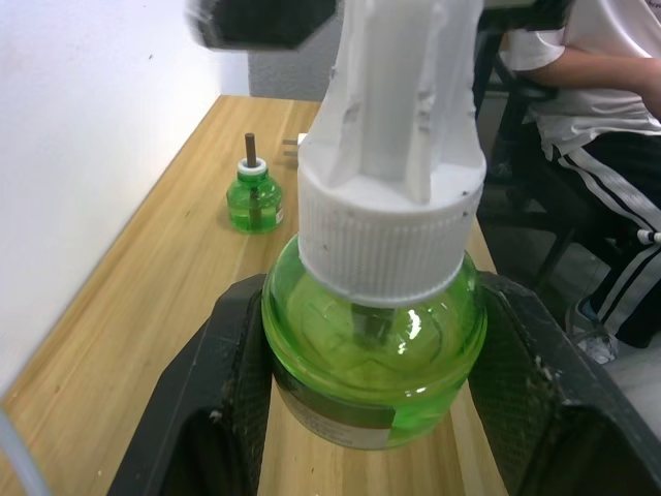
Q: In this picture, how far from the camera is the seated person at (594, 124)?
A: 86.0 cm
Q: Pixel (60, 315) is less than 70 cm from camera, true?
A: yes
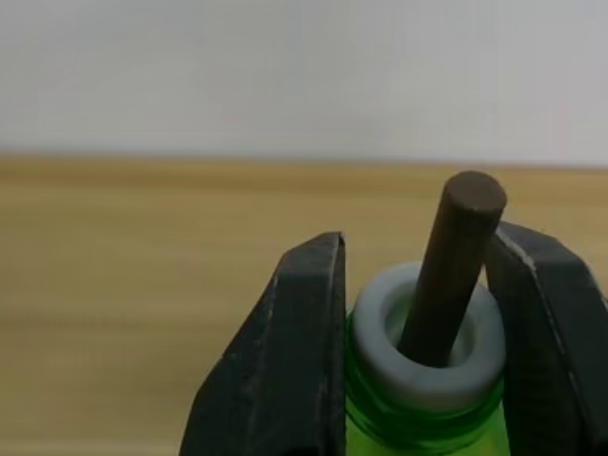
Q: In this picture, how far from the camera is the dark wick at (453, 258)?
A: 7.6 cm
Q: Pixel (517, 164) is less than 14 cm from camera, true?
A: no
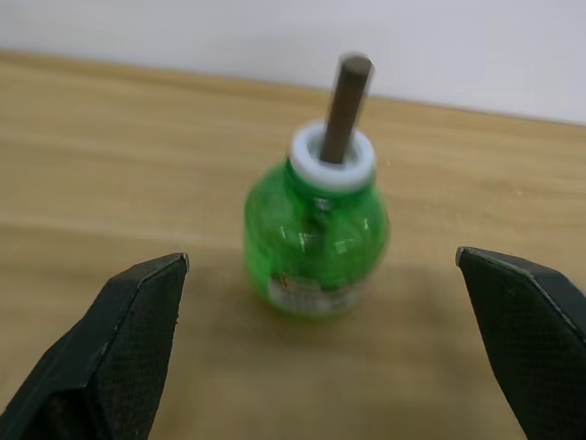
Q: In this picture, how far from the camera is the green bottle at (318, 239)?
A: 10.1 cm
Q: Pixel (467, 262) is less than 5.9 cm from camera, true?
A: no
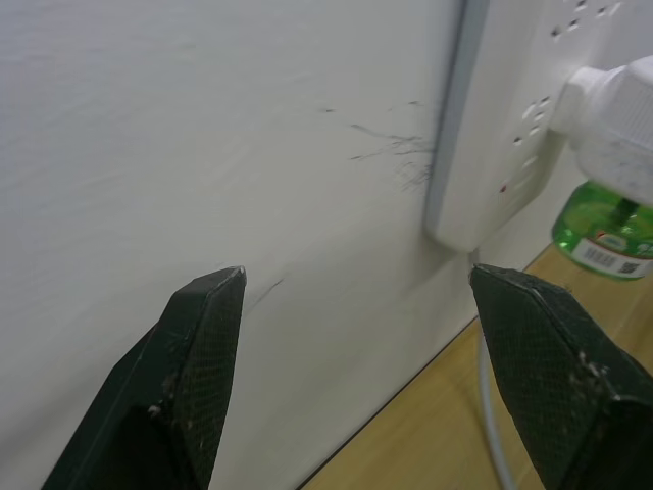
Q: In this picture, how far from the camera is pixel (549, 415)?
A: 6.7 cm
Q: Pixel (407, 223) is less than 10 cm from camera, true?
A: no
